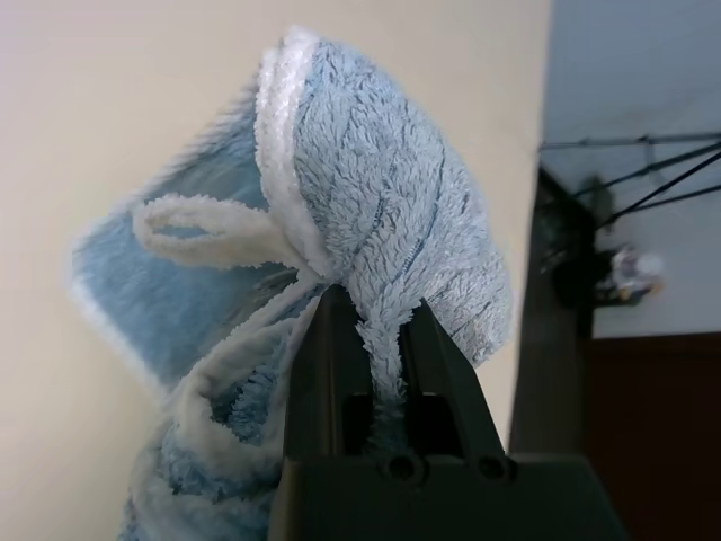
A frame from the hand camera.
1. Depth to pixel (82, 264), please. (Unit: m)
0.238 m
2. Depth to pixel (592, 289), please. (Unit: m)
2.135 m
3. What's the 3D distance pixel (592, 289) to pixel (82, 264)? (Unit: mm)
2300 mm
